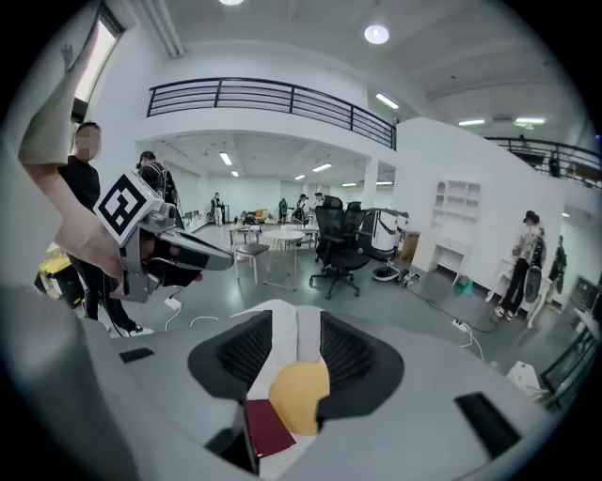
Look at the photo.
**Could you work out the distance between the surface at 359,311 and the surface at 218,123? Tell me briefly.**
About 3.49 m, straight-line.

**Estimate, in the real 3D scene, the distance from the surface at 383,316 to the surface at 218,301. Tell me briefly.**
My estimate is 1.71 m.

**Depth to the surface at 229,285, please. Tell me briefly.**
It's about 1.61 m away.

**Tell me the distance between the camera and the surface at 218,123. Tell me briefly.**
Roughly 1.85 m.

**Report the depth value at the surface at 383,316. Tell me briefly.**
The camera is 1.23 m from the surface at 383,316.

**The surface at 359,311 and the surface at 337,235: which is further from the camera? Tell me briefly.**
The surface at 337,235.

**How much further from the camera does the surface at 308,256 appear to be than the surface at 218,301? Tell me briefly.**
My estimate is 1.37 m.

